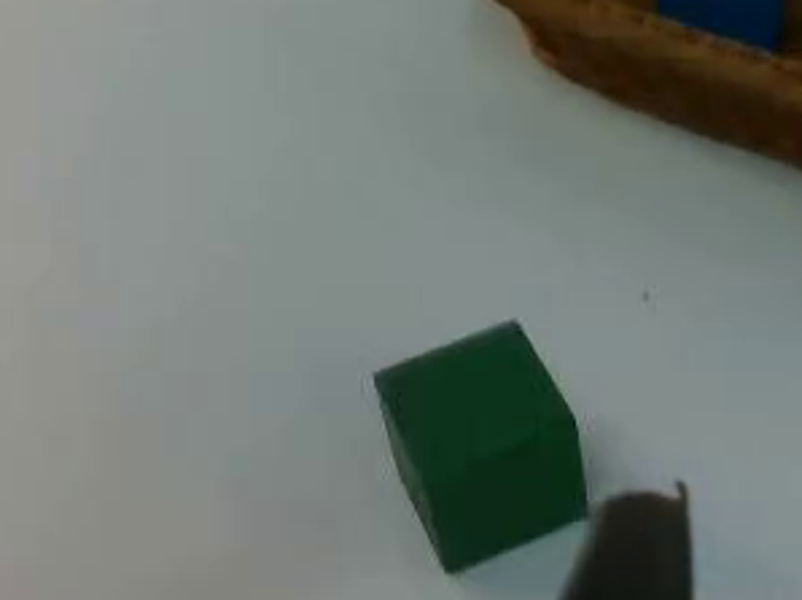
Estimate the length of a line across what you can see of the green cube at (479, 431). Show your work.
Physical size ≈ 6.7 cm
Endpoints: (445, 347), (526, 543)
Size in the image = √((526 − 445)² + (543 − 347)²) = 212 px
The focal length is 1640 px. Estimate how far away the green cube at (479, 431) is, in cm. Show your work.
Distance = focal length × physical size ÷ size in the image = 1640 × 6.7 ÷ 212 = 51.8 cm
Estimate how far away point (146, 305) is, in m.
0.609
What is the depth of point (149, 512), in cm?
53.6
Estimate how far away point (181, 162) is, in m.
0.670
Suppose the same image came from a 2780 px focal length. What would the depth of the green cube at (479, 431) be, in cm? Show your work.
Distance = focal length × physical size ÷ size in the image = 2780 × 6.7 ÷ 212 = 87.9 cm
